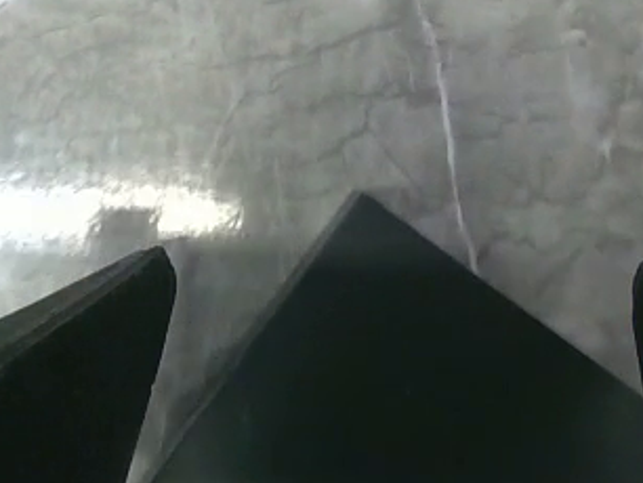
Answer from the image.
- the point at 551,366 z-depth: 0.146 metres.
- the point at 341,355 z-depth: 0.145 metres.
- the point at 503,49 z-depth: 0.167 metres.
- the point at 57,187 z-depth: 0.167 metres.
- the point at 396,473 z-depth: 0.147 metres.
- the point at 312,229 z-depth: 0.169 metres.
